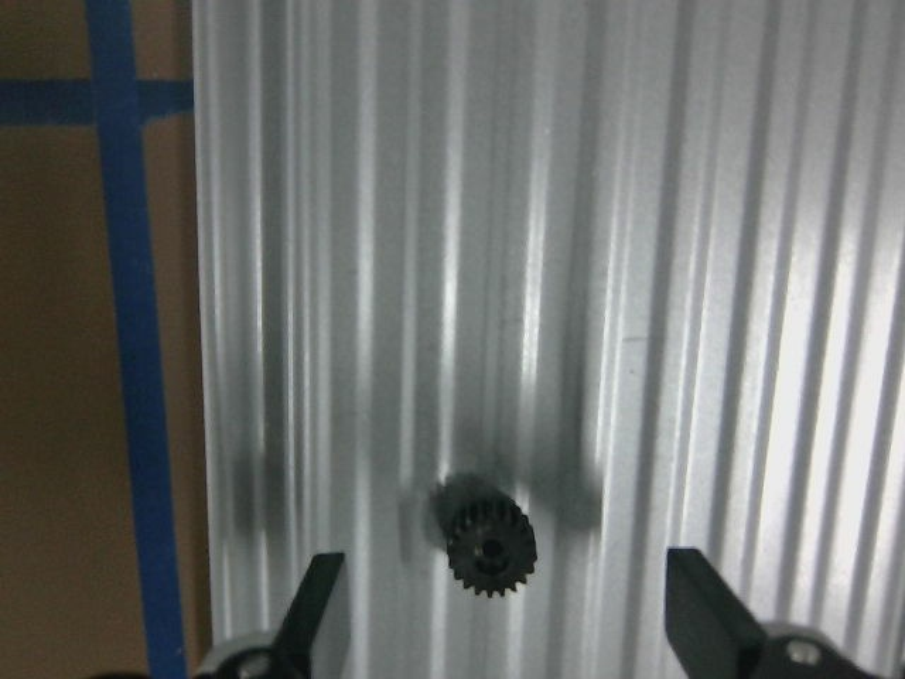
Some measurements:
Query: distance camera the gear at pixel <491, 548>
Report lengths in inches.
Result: About 6.4 in.
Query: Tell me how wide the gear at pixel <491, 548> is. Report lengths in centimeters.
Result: Something like 2.2 cm.
